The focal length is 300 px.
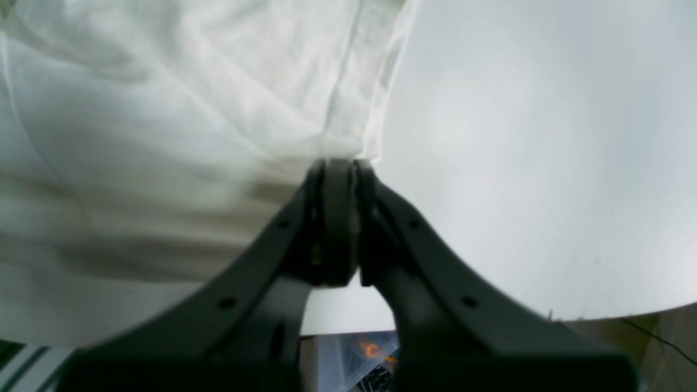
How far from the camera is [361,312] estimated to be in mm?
180

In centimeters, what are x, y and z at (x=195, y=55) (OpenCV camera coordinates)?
(-6.4, -5.9, 12.4)

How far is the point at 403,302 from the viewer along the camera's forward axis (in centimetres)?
8.0

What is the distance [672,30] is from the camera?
0.155 metres

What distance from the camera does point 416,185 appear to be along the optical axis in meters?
0.167

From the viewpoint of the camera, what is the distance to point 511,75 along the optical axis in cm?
15.3

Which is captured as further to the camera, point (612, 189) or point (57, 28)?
point (612, 189)

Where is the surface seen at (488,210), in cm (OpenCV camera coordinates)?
(8.2, 0.8, 17.6)

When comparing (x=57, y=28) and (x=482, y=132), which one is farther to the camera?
(x=482, y=132)

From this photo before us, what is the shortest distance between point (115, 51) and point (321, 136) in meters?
0.089

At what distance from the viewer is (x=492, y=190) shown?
0.172 meters

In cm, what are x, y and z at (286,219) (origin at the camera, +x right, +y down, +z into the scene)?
(-1.8, 0.7, 8.6)

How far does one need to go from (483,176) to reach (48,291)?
253mm

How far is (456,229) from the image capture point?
6.98 inches

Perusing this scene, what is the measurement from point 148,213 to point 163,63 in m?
0.068

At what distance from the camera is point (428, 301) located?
63mm

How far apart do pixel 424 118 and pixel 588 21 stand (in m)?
0.096

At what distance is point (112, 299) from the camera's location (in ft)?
0.554

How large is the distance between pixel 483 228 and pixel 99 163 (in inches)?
7.86

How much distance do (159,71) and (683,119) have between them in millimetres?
275
